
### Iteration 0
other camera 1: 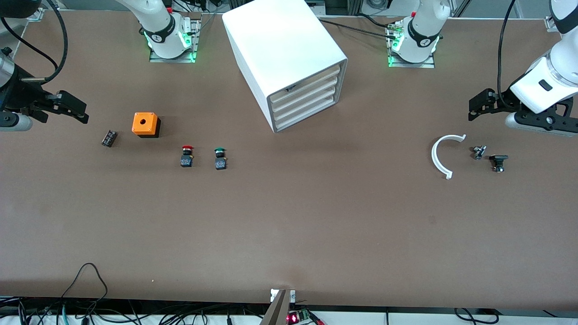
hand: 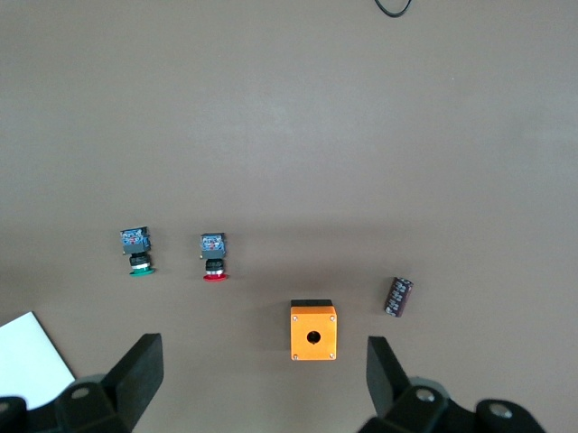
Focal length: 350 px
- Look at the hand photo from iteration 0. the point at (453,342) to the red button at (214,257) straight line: 45 centimetres

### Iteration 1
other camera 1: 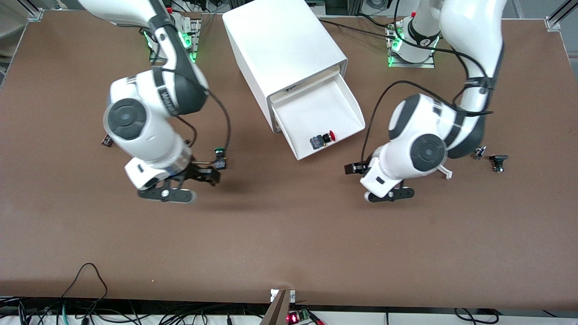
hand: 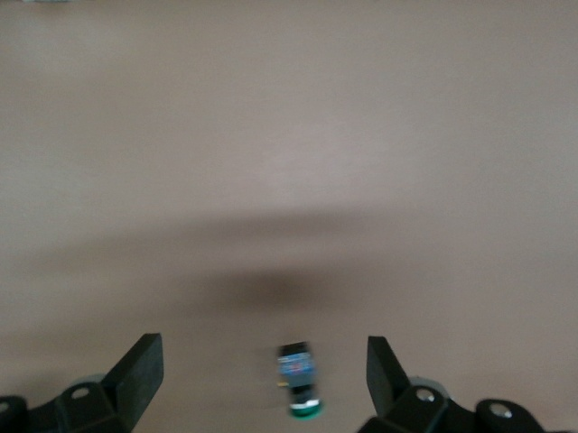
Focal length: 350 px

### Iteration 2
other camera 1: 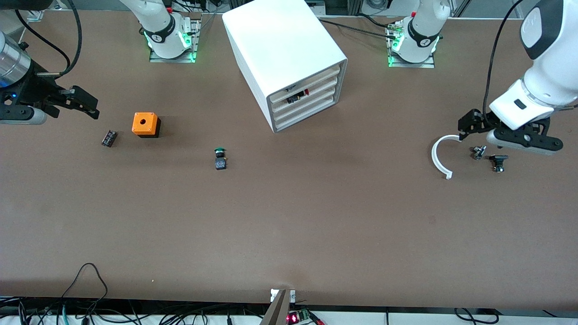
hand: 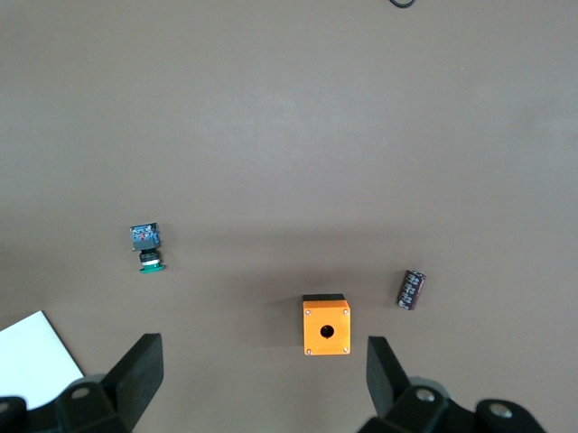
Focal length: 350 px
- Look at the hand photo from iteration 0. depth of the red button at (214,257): 57 centimetres
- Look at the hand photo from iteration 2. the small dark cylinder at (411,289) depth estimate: 58 centimetres
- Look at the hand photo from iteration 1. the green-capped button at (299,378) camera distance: 39 centimetres
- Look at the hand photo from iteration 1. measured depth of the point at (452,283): 41 centimetres
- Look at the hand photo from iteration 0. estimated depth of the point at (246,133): 57 centimetres
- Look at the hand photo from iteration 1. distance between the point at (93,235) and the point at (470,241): 44 centimetres
